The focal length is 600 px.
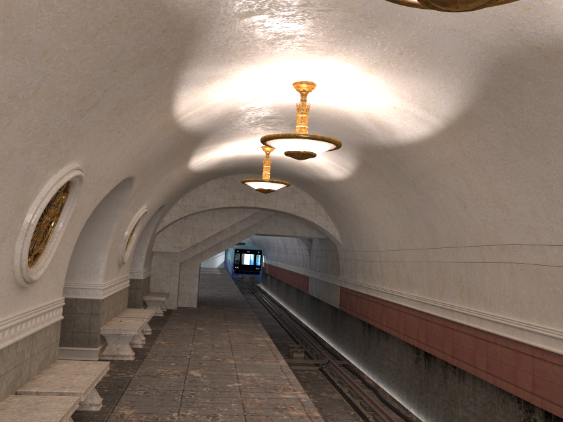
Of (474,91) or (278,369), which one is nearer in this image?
(474,91)

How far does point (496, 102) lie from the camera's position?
19.3ft

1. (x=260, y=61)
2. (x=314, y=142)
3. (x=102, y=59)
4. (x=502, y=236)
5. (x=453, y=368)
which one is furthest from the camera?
(x=453, y=368)

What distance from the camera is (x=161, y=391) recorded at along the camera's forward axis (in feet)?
26.3

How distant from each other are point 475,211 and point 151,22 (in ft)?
17.6

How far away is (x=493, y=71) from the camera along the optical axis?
17.7 ft

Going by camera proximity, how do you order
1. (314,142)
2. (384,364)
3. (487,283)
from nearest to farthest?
1. (314,142)
2. (487,283)
3. (384,364)

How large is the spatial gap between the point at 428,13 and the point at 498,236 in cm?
379

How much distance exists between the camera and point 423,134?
7767mm

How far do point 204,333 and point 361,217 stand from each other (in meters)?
4.39

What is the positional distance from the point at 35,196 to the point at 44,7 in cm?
234

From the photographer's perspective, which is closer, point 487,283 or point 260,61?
point 260,61

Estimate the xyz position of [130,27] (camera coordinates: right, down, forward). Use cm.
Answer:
(-104, -127, 415)

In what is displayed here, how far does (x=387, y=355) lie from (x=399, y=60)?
8653mm

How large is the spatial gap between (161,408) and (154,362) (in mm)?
2787

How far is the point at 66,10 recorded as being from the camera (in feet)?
11.0

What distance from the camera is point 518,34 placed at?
15.4 feet

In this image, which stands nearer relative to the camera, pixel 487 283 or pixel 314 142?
pixel 314 142

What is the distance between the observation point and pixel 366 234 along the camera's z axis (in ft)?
46.6

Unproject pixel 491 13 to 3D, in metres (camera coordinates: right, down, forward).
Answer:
(1.63, -1.53, 4.60)

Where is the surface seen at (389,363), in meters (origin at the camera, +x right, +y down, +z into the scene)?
(2.33, 3.30, 13.08)

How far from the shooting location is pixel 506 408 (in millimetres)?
7914

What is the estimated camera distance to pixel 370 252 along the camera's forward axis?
14.3 meters
